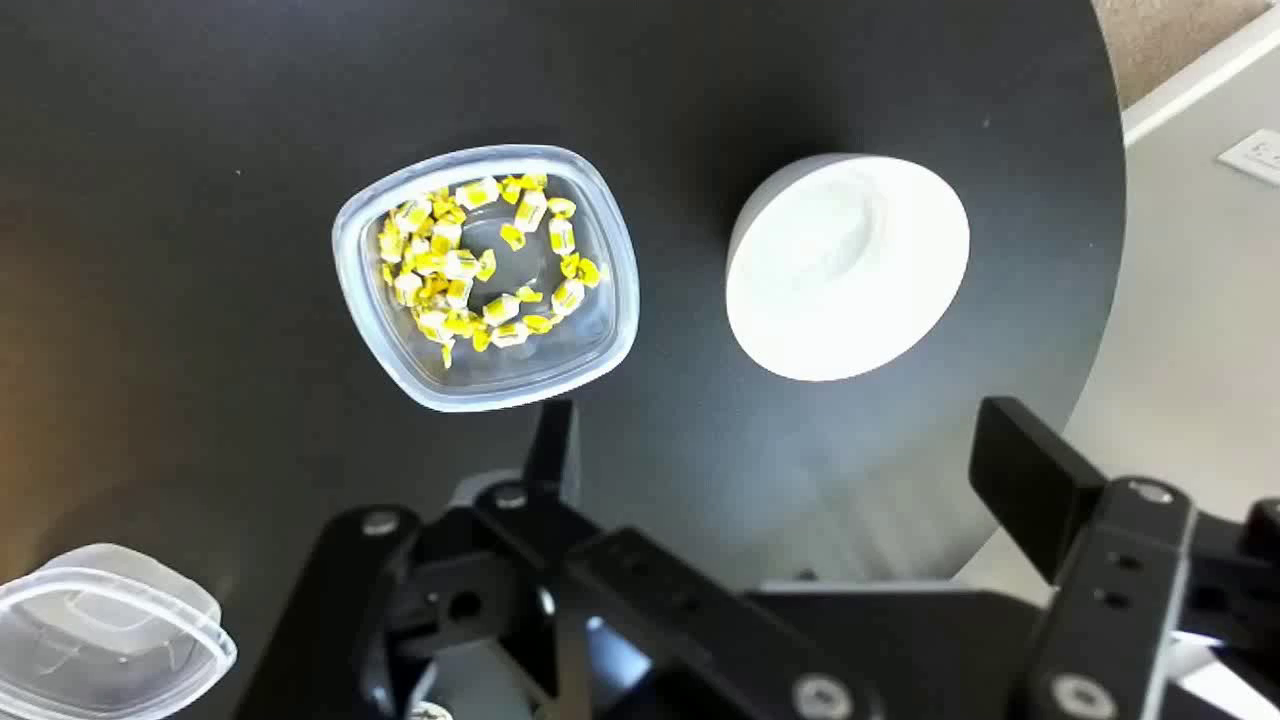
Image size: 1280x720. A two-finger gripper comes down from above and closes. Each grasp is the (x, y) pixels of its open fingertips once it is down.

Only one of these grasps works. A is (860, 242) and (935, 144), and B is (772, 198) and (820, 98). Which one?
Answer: A

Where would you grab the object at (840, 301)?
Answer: [[818, 225], [837, 132]]

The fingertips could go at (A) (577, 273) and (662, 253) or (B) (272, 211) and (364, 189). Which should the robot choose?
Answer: A

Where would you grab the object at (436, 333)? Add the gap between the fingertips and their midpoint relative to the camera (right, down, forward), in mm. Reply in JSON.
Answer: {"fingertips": [[482, 123], [514, 258]], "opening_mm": 89, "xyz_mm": [-90, -103, 453]}

